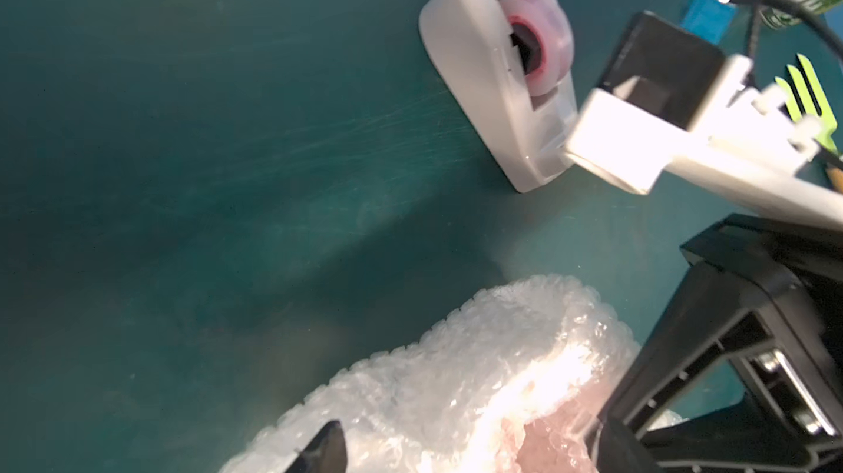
Operator: In a straight line, how far is the tape dispenser at (496,63) from the fingertips?
A. 7.4 centimeters B. 14.2 centimeters C. 27.1 centimeters
Robot: B. 14.2 centimeters
